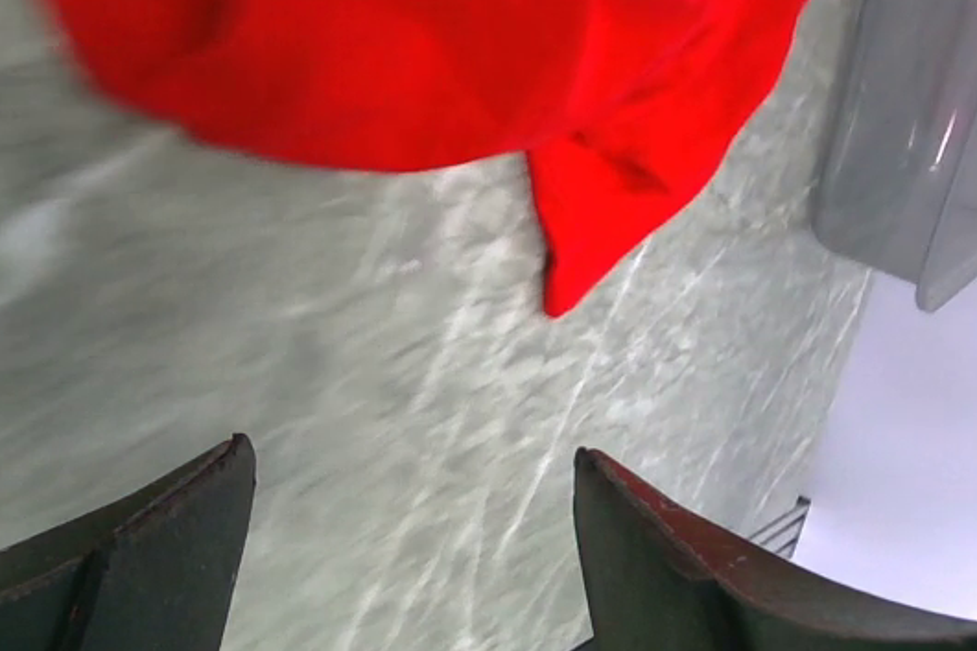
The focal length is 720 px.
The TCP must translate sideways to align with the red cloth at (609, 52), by 2.2 inches to the right.
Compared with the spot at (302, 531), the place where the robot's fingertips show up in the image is higher.
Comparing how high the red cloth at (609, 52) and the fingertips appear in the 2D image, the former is higher.
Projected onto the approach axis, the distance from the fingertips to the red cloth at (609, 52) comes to 5.3 inches.
